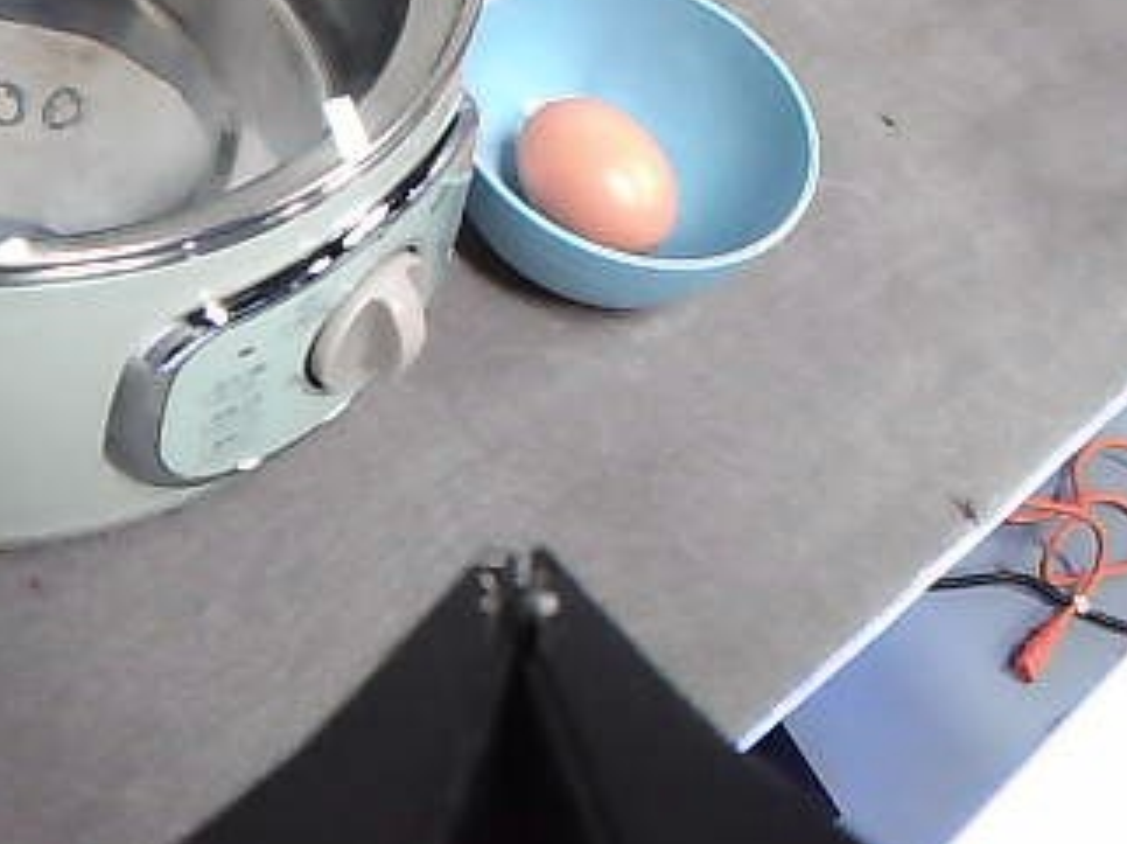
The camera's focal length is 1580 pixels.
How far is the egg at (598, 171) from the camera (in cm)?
50.3
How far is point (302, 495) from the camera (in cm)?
44.0
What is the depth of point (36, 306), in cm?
30.6
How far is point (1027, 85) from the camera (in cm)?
61.4
